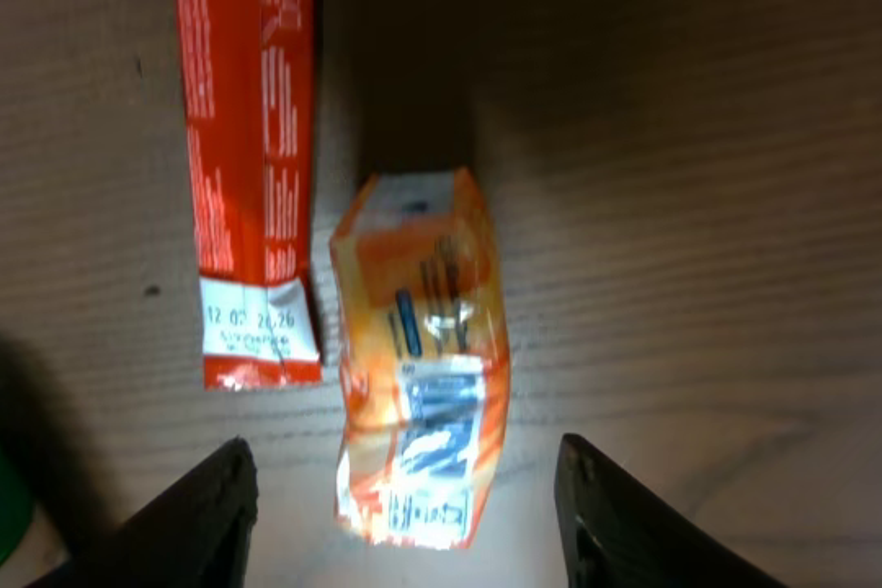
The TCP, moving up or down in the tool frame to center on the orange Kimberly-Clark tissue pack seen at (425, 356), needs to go 20 mm up.
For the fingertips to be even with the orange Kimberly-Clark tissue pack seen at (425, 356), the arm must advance 12 mm.
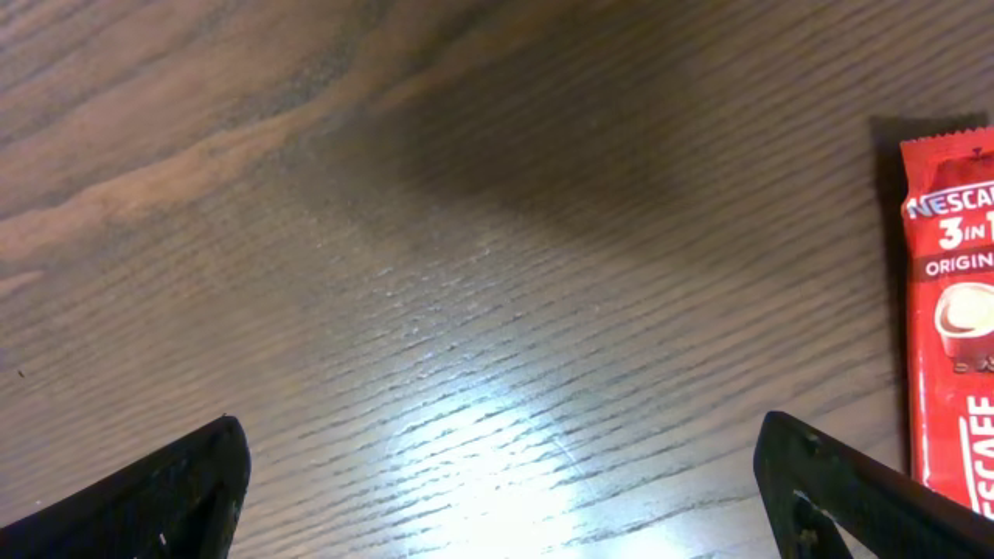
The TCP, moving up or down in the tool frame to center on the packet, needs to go 31 mm up.
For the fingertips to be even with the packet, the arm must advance 64 mm.
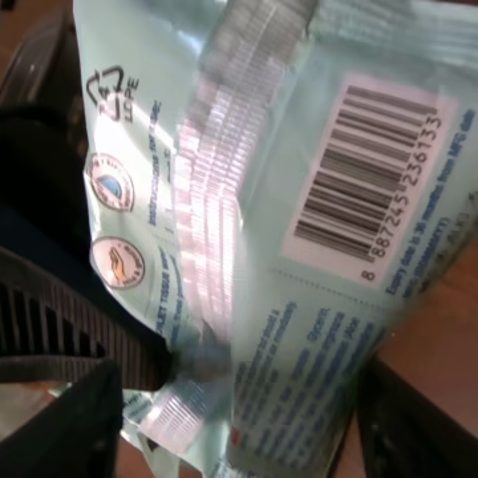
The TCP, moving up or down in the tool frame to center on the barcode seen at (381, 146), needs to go 55 mm up.
